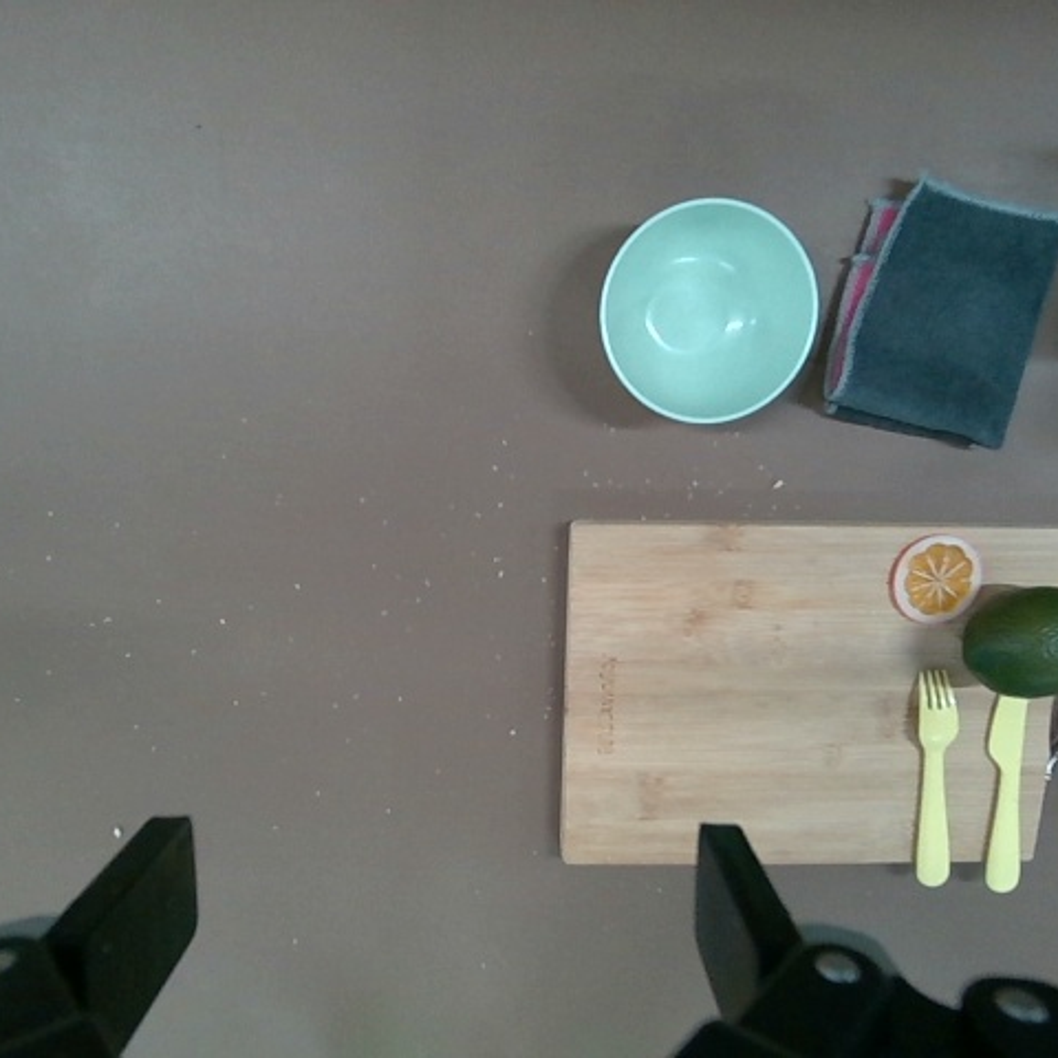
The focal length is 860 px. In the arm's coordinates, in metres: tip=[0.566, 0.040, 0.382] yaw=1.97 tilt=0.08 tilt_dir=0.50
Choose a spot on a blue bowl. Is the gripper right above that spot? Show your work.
Blue bowl: pixel (708, 318)
Going straight down, the gripper lands at: (482, 512)
Offset right in the image: about 0.135 m
Offset up in the image: about 0.117 m
Image right, in the arm's axes = (cos(yaw), sin(yaw)) = (cos(1.97), sin(1.97)) = (-0.389, 0.921)
Image up, in the arm's axes = (-sin(yaw), cos(yaw)) = (-0.921, -0.389)
Move = offset right * image right + offset up * image up = 0.135 * (-0.389, 0.921) + 0.117 * (-0.921, -0.389) = (-0.160, 0.079) m
Goal = tip + move = (0.566, 0.040) + (-0.160, 0.079) = (0.406, 0.119) m
Distance to move = sqrt((-0.160)^2 + 0.079^2) = 0.178 m
Lined up (within 0.02 m)? 0.178 >= 0.02, so no
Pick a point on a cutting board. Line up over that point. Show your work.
Cutting board: pixel (741, 660)
Going straight down, the gripper lands at: (482, 512)
Offset right in the image: about 0.165 m
Offset up in the image: about -0.097 m
Image right, in the arm's axes = (cos(yaw), sin(yaw)) = (cos(1.97), sin(1.97)) = (-0.389, 0.921)
Image up, in the arm's axes = (-sin(yaw), cos(yaw)) = (-0.921, -0.389)
Move = offset right * image right + offset up * image up = 0.165 * (-0.389, 0.921) + (-0.097) * (-0.921, -0.389) = (0.025, 0.190) m
Goal = tip + move = (0.566, 0.040) + (0.025, 0.190) = (0.591, 0.230) m
Distance to move = sqrt(0.025^2 + 0.190^2) = 0.192 m
Lined up before the move (within 0.02 m)? 0.192 >= 0.02, so no
